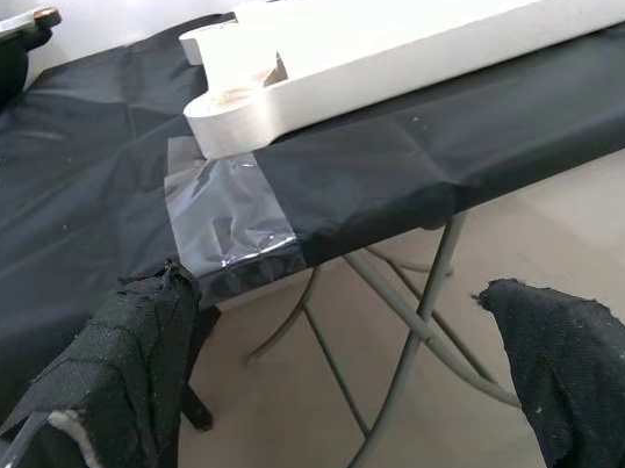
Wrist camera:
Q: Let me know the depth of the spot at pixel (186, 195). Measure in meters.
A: 0.270 m.
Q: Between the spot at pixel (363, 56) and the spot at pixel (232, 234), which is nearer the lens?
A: The spot at pixel (232, 234).
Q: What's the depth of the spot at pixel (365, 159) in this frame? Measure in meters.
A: 0.258 m.
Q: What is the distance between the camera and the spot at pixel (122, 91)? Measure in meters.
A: 0.522 m.
